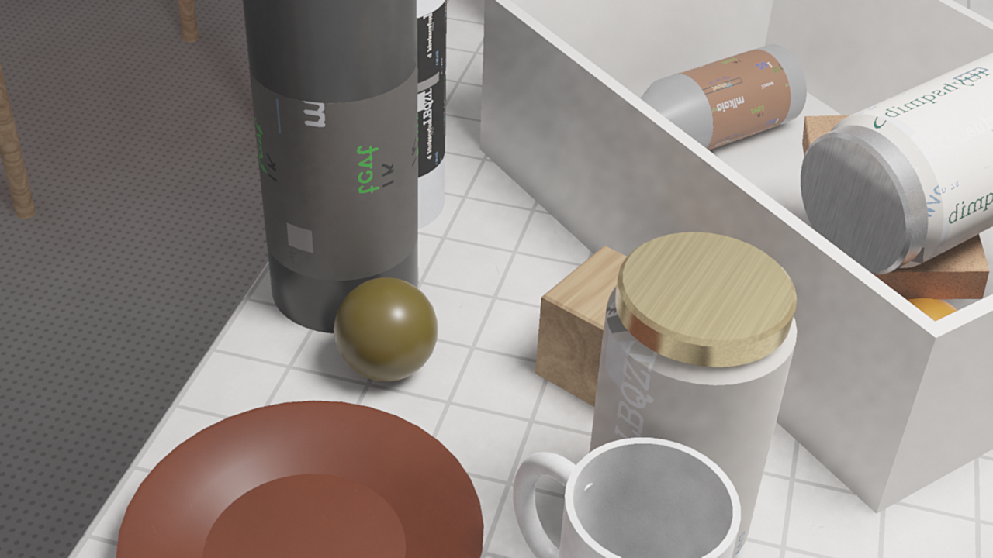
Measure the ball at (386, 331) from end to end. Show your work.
Actual span ≈ 5.5 cm
Opposite edges: (386, 277), (386, 380)
Span in pixels = 380 − 277 = 103 px
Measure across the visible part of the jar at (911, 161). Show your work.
Actual span ≈ 8.1 cm
Opposite edges: (884, 100), (950, 248)
Span in pixels = √((950 − 884)² + (248 − 100)²) = 162 px
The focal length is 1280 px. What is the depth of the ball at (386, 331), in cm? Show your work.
Distance from the camera = focal length × actual span ÷ span in pixels = 1280 × 5.5 ÷ 103 = 68.3 cm
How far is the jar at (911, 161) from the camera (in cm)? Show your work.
Distance from the camera = focal length × actual span ÷ span in pixels = 1280 × 8.1 ÷ 162 = 64.0 cm
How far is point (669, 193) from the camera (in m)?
0.71
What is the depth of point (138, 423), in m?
1.52
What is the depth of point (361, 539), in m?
0.62
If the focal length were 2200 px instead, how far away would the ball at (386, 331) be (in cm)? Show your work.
Distance from the camera = focal length × actual span ÷ span in pixels = 2200 × 5.5 ÷ 103 = 117.5 cm
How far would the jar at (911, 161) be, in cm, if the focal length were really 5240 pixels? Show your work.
Distance from the camera = focal length × actual span ÷ span in pixels = 5240 × 8.1 ÷ 162 = 262.0 cm
